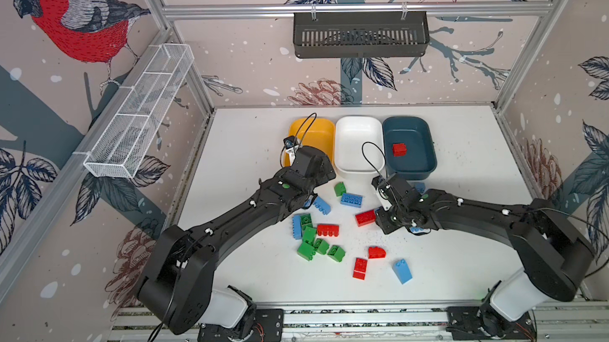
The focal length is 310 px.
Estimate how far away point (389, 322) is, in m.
0.767
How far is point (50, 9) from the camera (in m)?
0.609
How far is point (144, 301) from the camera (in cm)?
44.1
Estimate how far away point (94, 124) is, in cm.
69.6
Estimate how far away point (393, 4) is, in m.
0.952
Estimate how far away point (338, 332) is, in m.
0.739
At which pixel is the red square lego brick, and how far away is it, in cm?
(400, 149), 106.3 cm
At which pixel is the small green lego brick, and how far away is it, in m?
(340, 188), 0.973 m
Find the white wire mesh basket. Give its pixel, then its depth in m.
(134, 130), 0.753 m
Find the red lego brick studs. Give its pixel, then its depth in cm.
(322, 229), 87.8 cm
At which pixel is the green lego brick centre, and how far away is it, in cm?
(309, 233), 87.7 cm
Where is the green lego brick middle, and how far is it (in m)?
(321, 246), 0.852 m
